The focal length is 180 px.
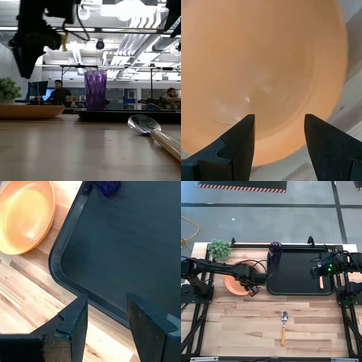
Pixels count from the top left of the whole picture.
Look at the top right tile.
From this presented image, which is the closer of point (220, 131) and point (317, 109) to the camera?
point (317, 109)

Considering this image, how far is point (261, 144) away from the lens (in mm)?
216

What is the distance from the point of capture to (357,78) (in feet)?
0.630

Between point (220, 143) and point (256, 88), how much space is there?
14.7 centimetres

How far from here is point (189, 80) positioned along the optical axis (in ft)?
0.745

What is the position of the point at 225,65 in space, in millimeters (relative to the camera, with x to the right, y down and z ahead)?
(-54, -29, 213)

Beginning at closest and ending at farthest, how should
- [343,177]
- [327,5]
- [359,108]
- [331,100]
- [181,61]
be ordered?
[343,177], [327,5], [331,100], [359,108], [181,61]

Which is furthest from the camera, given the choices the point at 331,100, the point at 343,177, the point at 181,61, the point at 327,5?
the point at 181,61

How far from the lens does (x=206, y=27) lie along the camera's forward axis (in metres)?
0.204

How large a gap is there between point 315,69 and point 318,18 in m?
0.048

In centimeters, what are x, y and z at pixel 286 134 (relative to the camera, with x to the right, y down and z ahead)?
(1.7, 4.9, 20.4)

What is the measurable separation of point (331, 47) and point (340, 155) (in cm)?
11.9

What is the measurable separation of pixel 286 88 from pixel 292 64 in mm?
28

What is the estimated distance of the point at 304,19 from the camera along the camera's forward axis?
0.577ft

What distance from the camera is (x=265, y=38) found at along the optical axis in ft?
0.643

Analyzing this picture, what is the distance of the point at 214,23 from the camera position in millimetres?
201

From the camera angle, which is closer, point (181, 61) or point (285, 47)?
point (285, 47)

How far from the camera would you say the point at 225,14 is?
0.196 metres

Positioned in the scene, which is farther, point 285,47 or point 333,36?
point 285,47

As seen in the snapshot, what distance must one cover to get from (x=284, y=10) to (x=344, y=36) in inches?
2.61

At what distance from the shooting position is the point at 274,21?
189 millimetres

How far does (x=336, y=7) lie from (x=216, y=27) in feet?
0.416

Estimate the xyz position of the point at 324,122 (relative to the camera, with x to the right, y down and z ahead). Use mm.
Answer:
(27, 16, 93)
